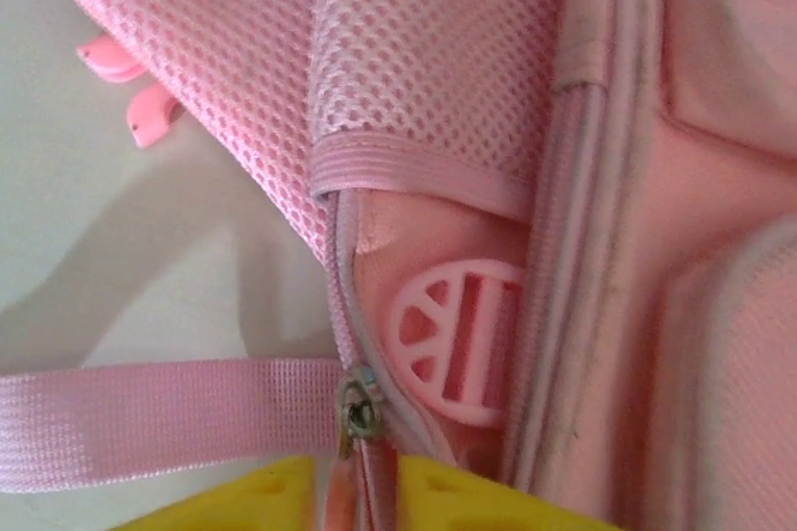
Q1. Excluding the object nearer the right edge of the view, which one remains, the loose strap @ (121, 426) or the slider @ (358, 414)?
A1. the loose strap

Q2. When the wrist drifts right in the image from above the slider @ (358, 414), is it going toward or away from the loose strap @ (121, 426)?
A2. away from

